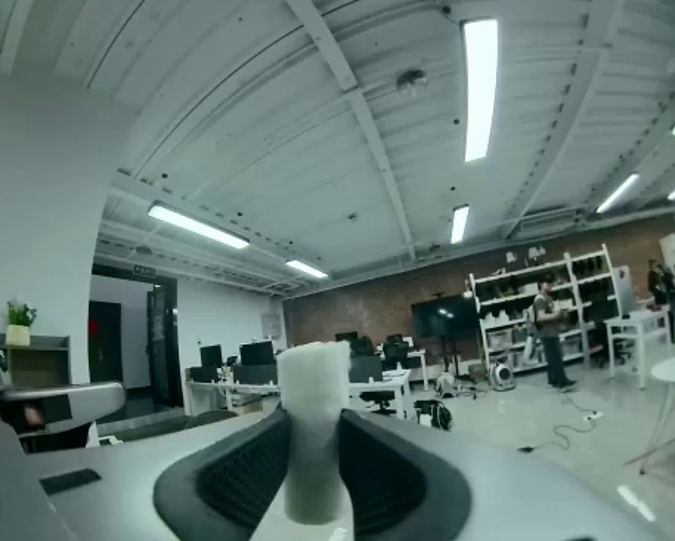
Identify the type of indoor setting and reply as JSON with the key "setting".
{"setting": "office"}
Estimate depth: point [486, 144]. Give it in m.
Approximately 1.50 m
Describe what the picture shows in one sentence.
A gripper with dark, textured fingers holds a pale cylindrical object in front of an open office with desks, monitors, shelving and a person standing on the right.
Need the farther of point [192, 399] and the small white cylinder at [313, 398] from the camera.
Point [192, 399]
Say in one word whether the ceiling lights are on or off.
On
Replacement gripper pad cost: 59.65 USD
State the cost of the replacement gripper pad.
59.65 USD
